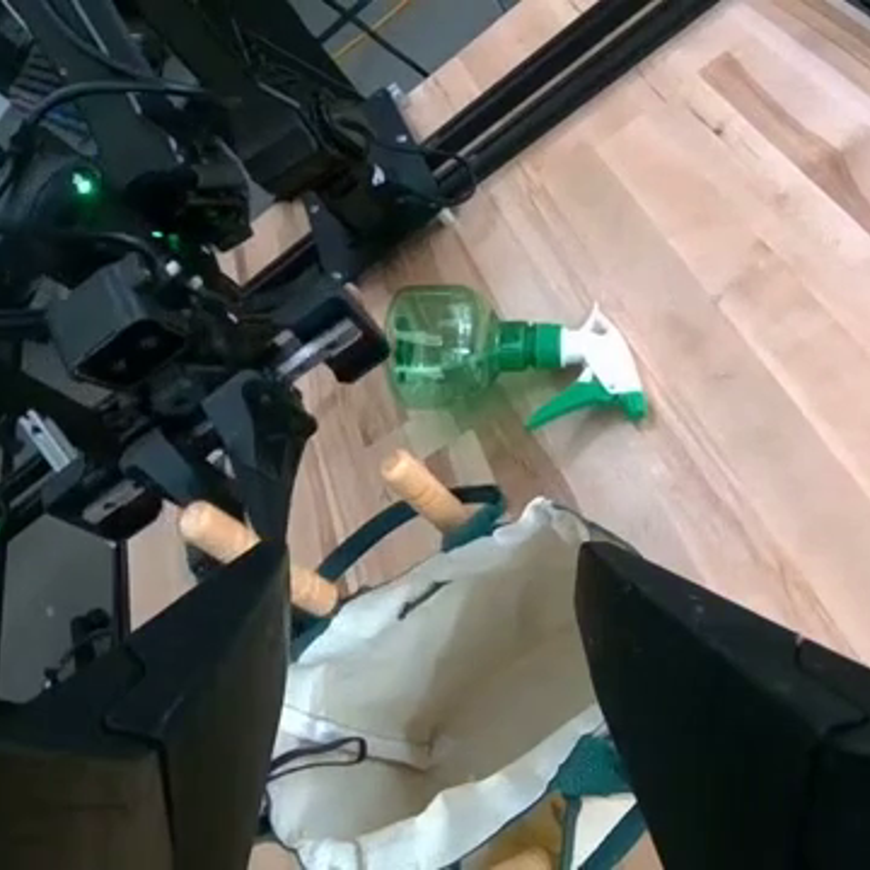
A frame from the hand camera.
[request] Determine the axial distance between the fingertips and the green spray bottle at pixel <462, 346>.
[reply] 41.7 cm
[request] How far ahead of the fingertips is the bag at pixel <445, 764>, measured along the gripper's pointing direction?
[reply] 26.4 cm
[request] Give the horizontal offset in the image from the fingertips to the green spray bottle at pixel <462, 346>.
[reply] Right 4.8 cm
